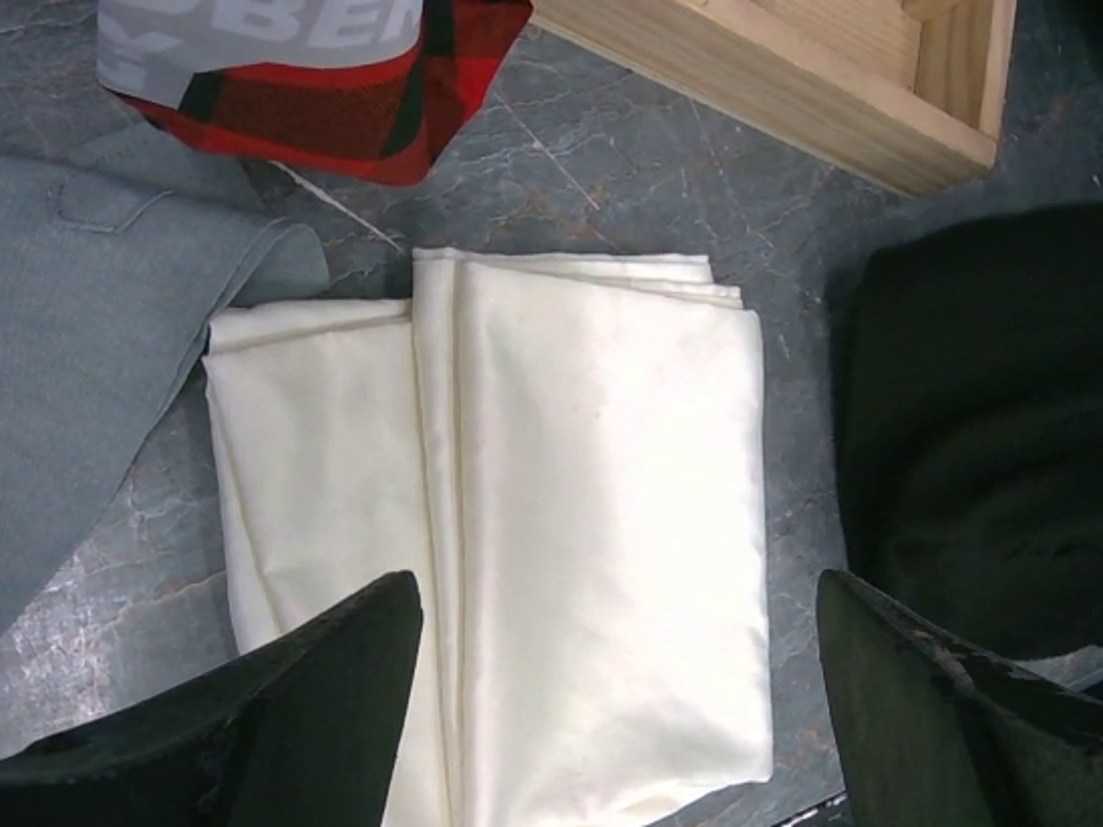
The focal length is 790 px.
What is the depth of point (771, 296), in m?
0.388
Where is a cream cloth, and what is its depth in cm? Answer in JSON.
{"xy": [540, 443], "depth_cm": 30.6}
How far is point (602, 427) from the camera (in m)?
0.321
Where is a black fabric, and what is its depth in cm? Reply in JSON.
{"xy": [1045, 377], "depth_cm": 39.2}
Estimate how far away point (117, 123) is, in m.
0.255
